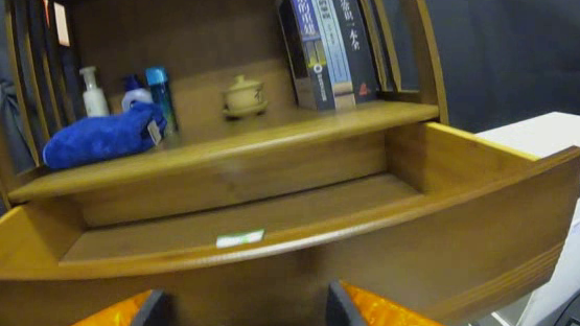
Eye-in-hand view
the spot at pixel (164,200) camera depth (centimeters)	51.2
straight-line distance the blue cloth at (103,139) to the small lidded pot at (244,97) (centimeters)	27.7
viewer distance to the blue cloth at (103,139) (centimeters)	44.5
